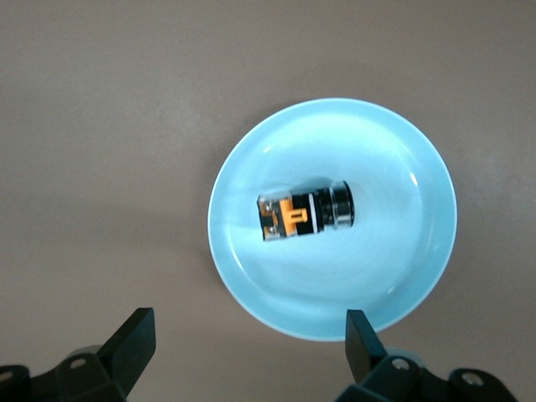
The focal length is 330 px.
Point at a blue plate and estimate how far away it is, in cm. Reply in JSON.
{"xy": [378, 267], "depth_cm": 26.3}
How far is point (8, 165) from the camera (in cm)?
25.8
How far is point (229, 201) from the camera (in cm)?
25.1
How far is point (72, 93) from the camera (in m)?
0.248
